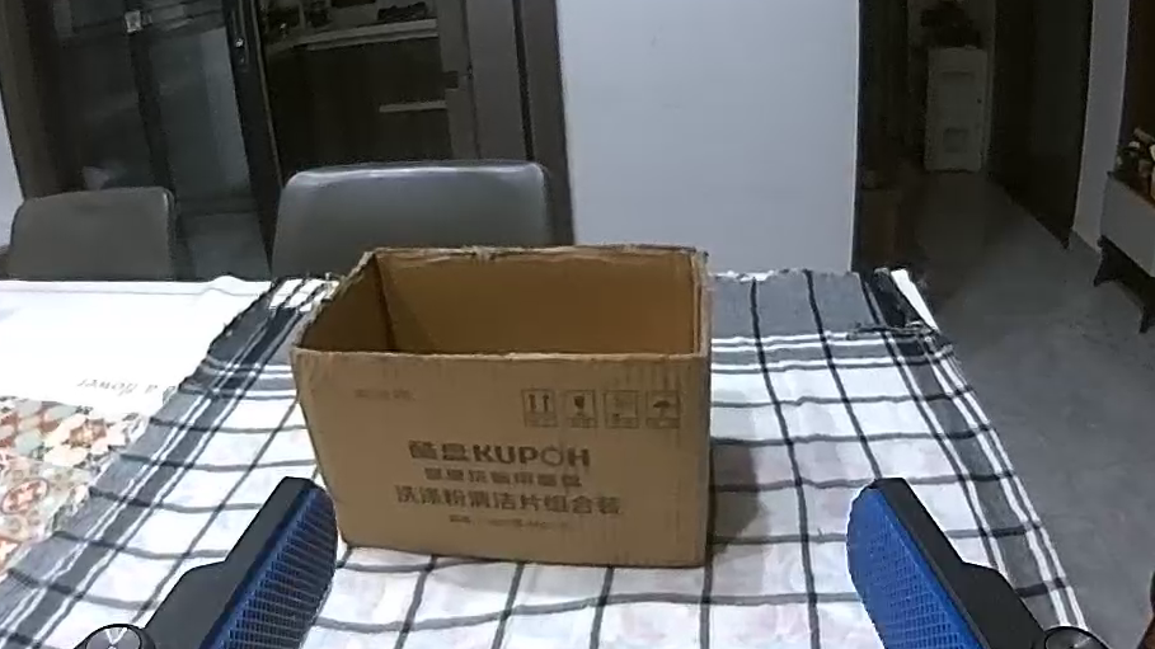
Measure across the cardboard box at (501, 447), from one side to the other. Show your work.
Physical span: about 20.6 cm
Edge pixels: (501, 250), (501, 558)
Span in pixels = 558 - 250 = 308 px
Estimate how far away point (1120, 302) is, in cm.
214.2
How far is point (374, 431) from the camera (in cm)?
42.8
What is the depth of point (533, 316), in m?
0.55
